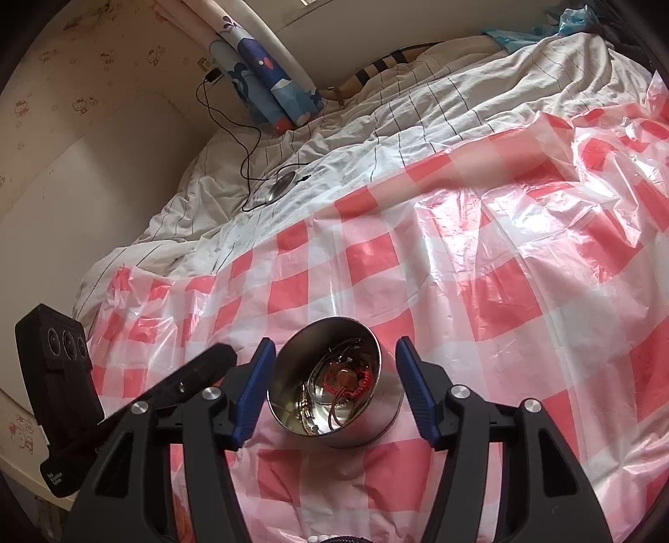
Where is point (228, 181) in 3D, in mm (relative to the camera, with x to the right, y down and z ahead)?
(-332, -303, 703)

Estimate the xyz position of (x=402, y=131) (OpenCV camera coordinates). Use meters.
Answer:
(0.142, -0.318, 0.472)

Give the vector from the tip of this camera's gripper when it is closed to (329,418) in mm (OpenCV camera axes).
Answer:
(-6, 71, 49)

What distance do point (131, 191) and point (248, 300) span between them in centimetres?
78.7

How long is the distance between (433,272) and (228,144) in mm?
803

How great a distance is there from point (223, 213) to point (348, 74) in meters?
0.658

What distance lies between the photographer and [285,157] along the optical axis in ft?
2.237

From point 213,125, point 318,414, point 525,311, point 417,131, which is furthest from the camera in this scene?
point 213,125

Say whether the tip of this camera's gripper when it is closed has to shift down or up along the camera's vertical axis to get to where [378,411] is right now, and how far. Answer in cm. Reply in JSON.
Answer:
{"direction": "down", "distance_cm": 4.8}

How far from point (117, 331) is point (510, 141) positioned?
667mm

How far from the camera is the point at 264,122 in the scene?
2.432ft

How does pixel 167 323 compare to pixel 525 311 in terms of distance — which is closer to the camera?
pixel 525 311

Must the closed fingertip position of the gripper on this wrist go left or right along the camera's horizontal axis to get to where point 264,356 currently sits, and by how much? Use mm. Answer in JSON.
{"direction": "left", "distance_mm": 32}

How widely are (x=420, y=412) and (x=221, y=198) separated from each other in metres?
0.774

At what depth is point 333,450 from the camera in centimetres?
17.2

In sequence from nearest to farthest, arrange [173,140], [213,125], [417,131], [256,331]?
[256,331] → [417,131] → [173,140] → [213,125]

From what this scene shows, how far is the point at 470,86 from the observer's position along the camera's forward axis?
360 mm

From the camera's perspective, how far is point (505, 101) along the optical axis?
297mm

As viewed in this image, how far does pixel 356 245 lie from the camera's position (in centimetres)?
30.3

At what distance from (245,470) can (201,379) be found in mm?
164

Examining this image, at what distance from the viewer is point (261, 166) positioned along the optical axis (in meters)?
0.706

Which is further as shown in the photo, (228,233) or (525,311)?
(228,233)

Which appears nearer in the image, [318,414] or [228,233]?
[318,414]

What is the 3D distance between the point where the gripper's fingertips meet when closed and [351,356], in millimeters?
72

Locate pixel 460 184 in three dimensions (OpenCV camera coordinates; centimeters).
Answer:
(14.4, -11.0, 25.6)

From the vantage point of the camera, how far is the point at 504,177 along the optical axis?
225 mm

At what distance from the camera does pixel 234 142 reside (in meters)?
0.713
